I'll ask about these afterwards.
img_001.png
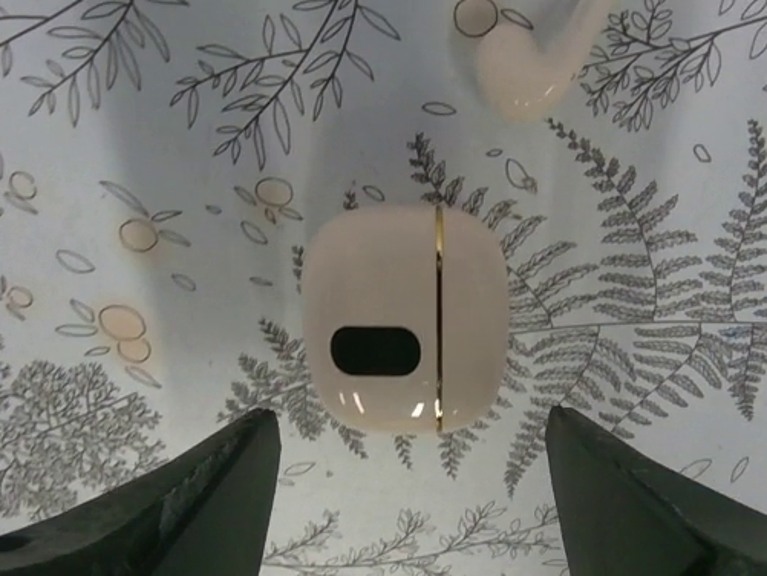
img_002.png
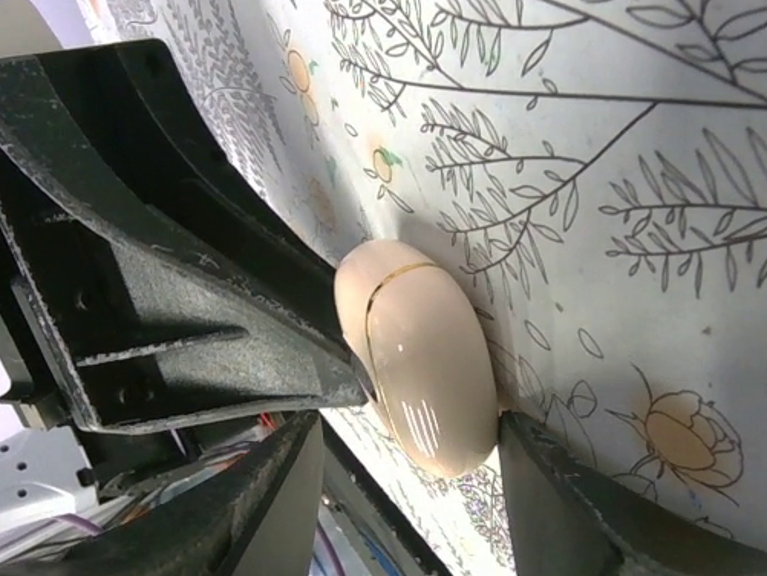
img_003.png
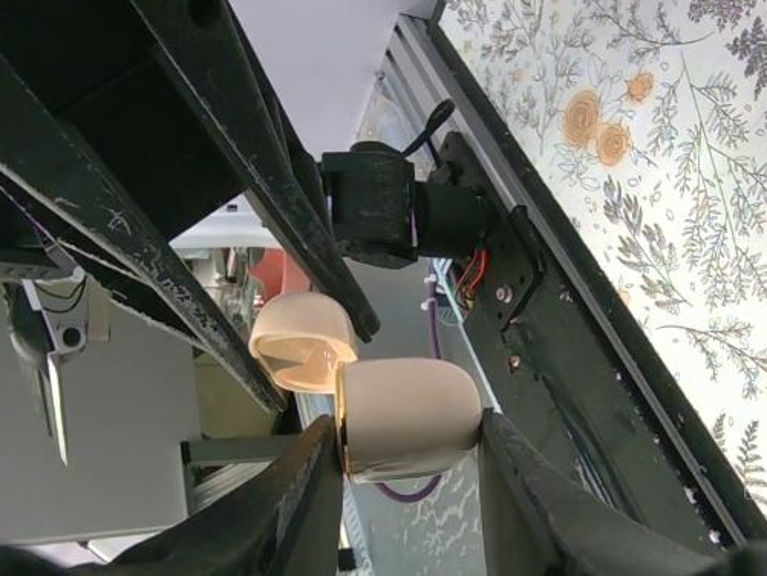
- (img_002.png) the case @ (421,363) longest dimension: 56 mm.
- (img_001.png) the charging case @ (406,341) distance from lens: 137 mm.
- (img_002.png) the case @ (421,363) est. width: 27 mm.
